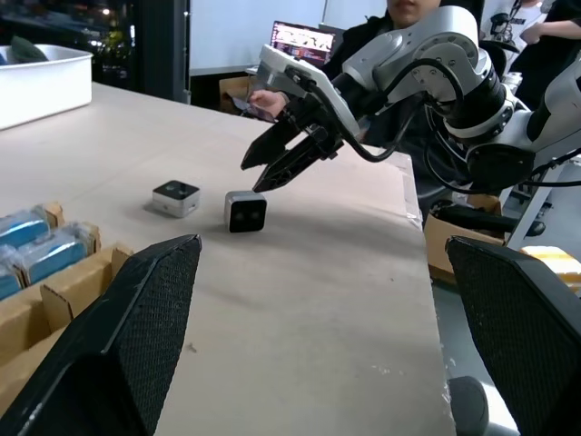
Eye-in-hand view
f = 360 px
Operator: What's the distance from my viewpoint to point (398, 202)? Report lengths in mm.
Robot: Roughly 508 mm from the viewpoint.
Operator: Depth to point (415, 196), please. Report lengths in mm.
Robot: Its depth is about 532 mm.
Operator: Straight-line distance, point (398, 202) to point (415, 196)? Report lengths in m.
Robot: Roughly 0.042 m in a straight line.
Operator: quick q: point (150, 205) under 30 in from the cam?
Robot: Yep
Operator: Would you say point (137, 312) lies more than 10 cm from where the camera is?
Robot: Nope
